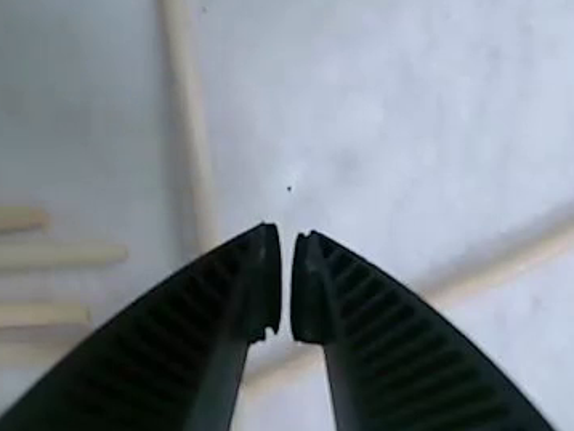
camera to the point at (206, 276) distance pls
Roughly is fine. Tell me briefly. Around 119 millimeters.
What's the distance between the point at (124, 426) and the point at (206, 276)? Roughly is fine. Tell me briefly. 35 millimeters
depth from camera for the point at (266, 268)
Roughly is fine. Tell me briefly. 127 millimeters, roughly.
